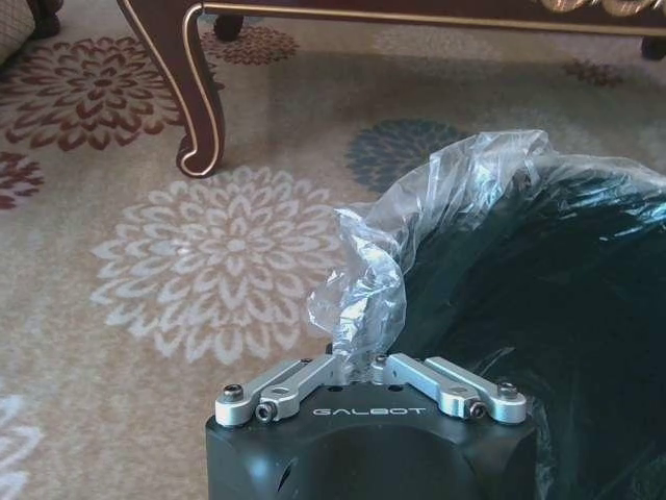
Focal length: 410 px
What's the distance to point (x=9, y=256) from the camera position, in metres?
0.646 metres
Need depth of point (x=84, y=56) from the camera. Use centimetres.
111.5 centimetres
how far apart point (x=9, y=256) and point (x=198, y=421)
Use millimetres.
426 millimetres
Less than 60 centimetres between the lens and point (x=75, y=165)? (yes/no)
no
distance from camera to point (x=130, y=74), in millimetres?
1073 millimetres
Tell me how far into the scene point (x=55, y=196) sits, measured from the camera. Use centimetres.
74.6 centimetres
